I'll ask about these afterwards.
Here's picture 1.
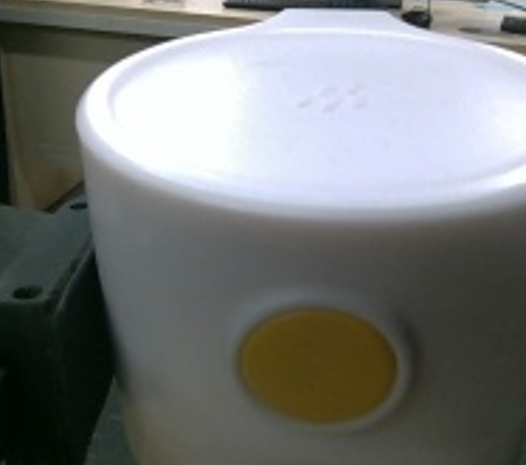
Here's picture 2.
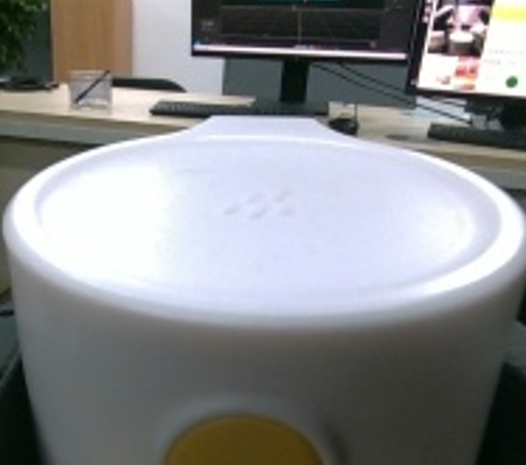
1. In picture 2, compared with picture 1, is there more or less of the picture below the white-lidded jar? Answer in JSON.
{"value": "less"}
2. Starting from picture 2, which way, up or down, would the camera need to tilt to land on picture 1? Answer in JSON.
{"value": "down"}
